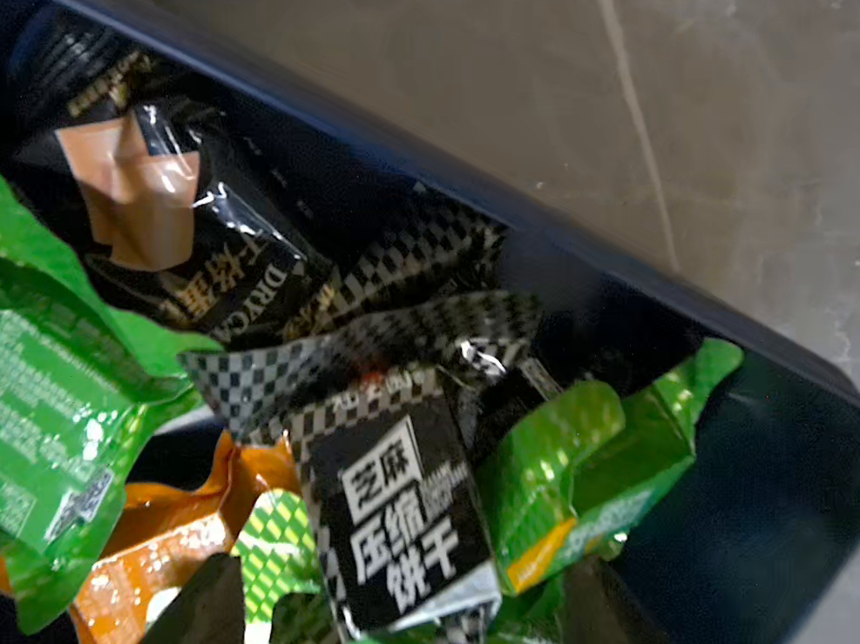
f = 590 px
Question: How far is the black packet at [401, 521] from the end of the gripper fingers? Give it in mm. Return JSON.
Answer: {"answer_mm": 19}

